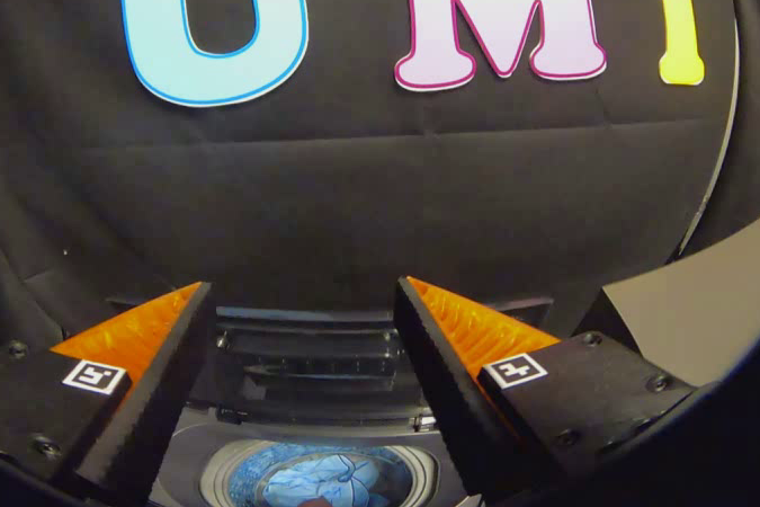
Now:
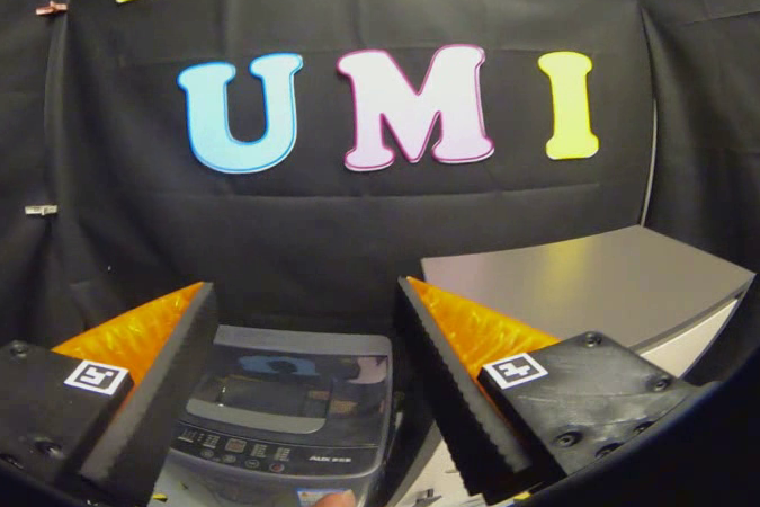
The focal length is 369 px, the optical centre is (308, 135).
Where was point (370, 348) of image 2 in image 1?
hidden
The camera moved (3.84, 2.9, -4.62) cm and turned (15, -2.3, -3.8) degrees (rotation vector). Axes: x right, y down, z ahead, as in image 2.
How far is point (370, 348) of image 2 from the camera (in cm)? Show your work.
Same point in image 1: hidden, so can't triangulate
Depth by eye ≈ 23.8 cm
